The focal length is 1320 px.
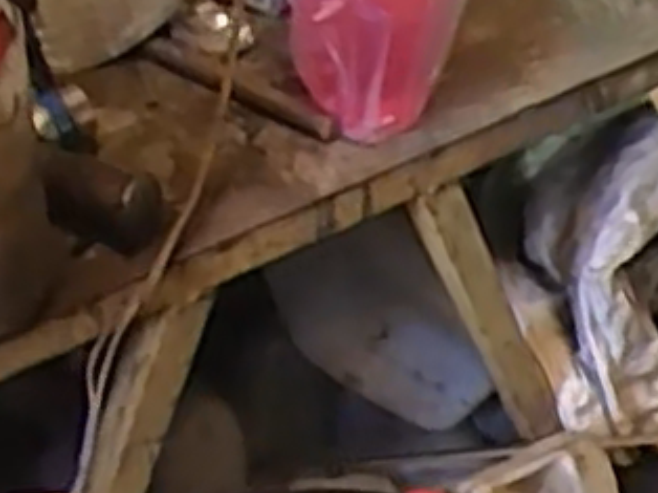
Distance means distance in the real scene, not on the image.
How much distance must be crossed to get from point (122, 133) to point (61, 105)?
0.057 metres

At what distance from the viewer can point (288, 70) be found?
895 millimetres

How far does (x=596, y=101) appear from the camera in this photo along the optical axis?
90.6cm

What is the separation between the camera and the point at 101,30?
3.019 ft

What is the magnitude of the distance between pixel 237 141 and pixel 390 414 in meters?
0.343

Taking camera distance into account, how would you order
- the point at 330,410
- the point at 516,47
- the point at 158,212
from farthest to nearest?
1. the point at 330,410
2. the point at 516,47
3. the point at 158,212

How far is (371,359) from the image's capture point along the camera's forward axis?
103.4 centimetres

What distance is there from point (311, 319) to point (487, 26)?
25.7cm

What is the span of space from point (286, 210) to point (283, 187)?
21 millimetres

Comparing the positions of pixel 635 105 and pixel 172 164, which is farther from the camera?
pixel 635 105

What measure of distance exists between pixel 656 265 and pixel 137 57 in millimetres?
497

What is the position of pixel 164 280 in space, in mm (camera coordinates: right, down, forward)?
(-91, 19, 729)

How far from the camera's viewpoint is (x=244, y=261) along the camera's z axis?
77.1 cm

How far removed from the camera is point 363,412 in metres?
1.073

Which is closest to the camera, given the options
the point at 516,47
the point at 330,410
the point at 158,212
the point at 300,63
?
the point at 158,212

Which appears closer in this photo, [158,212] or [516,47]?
[158,212]

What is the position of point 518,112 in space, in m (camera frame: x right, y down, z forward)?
(0.123, -0.087, 0.863)

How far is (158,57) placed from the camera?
89.6 cm

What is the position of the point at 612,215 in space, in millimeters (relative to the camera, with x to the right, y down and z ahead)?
(216, -24, 1018)

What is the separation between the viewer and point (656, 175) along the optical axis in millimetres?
1022

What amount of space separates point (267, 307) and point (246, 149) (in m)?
0.216

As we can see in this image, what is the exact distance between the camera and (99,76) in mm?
885
